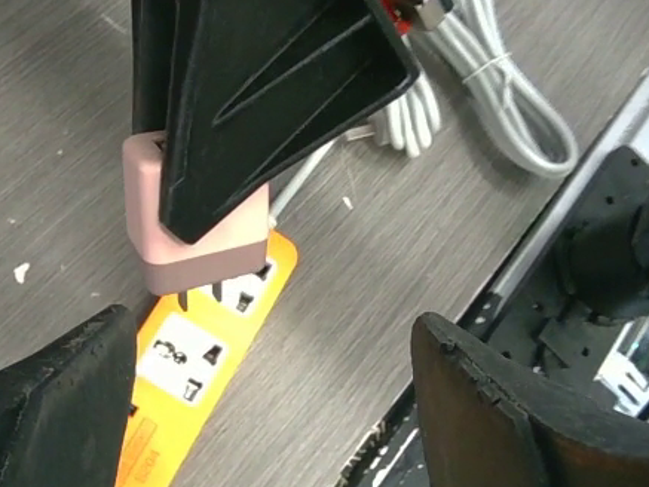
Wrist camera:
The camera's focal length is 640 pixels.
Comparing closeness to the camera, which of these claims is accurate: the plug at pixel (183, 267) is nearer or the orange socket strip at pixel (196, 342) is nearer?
The plug is nearer.
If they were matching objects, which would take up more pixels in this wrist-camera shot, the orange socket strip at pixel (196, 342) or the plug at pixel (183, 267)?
The plug.
